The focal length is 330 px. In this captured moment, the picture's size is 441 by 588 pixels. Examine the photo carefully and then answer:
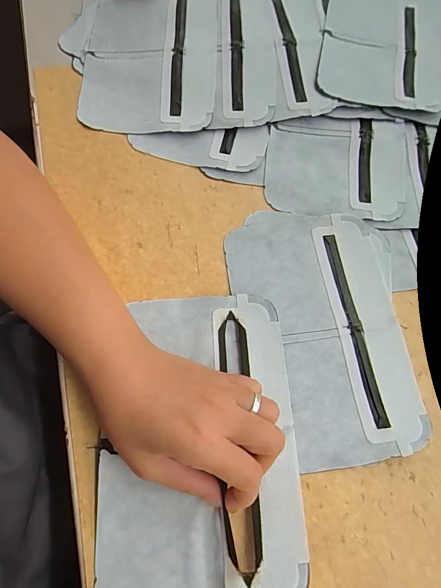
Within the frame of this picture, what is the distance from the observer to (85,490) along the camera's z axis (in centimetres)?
21.2

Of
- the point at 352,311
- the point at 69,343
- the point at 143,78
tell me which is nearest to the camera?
the point at 69,343

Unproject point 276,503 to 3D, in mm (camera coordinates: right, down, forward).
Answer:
(36, 134, 212)

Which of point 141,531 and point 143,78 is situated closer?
point 141,531

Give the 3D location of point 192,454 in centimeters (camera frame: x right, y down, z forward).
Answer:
(-1.5, 8.7, 17.8)

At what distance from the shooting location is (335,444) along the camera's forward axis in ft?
0.76

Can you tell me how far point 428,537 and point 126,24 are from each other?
52.3 centimetres

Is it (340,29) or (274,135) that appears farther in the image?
(340,29)

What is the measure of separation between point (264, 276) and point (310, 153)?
134 mm

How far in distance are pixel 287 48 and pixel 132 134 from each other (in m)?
0.18

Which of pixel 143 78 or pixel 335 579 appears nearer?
pixel 335 579

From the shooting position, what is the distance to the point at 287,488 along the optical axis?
21.5 centimetres

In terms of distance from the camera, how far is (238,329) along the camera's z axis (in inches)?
10.10

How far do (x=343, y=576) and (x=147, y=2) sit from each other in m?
0.54

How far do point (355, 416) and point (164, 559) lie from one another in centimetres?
15.7

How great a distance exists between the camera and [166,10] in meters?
0.35

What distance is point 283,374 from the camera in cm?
24.2

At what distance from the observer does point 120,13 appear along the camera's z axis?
14.12 inches

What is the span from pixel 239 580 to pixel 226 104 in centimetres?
37.1

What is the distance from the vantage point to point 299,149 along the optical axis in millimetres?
315

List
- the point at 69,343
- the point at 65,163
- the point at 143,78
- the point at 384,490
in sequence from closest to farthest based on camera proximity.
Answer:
the point at 69,343, the point at 384,490, the point at 65,163, the point at 143,78

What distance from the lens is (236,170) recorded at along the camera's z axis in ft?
1.01

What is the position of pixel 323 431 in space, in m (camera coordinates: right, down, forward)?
(0.073, 0.098, 0.236)
